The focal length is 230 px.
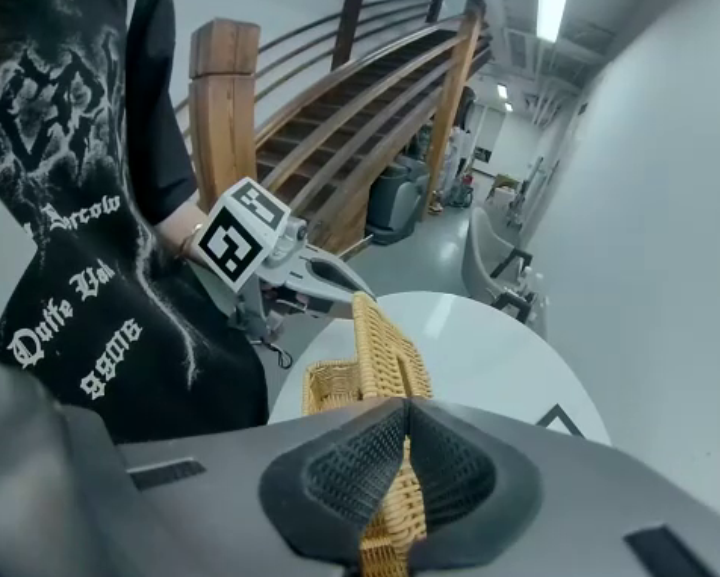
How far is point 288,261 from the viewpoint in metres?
0.23

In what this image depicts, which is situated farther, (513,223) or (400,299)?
(513,223)

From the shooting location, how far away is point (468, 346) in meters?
0.38

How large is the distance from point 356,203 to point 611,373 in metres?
1.61

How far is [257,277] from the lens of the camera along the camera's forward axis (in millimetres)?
203

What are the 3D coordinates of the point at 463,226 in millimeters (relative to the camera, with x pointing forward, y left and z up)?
(2640, -1284, 794)

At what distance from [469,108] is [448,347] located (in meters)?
3.67

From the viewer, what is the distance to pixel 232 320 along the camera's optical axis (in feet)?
0.89

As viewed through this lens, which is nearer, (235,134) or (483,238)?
(235,134)

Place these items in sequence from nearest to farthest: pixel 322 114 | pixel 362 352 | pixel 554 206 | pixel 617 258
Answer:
pixel 362 352
pixel 617 258
pixel 554 206
pixel 322 114

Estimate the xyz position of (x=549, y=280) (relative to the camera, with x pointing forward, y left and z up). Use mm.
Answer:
(1020, -1057, 42)

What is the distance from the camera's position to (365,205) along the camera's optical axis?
167.0cm

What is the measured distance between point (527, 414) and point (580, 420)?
112 mm

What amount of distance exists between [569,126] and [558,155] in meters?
0.40

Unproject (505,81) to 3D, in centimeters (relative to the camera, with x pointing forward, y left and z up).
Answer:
(246.7, -217.7, 343.5)

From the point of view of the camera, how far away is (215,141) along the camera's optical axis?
55.8cm

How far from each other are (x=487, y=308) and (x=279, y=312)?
0.42 meters

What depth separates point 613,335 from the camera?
1.276 ft

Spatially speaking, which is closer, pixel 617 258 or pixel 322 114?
pixel 617 258

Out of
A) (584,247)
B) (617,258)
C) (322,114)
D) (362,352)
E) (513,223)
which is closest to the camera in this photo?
(362,352)

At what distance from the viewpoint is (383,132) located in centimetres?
151.8

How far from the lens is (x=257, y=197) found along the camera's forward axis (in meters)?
0.21

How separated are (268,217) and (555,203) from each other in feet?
7.19
